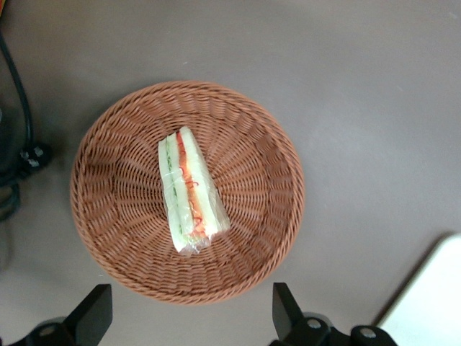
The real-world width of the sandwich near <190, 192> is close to 6.0 centimetres.
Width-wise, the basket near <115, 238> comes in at 28.9 centimetres.
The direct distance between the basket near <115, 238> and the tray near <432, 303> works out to 51.7 centimetres.
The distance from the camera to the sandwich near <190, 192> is 30.8 centimetres.
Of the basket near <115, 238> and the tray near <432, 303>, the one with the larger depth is the tray.
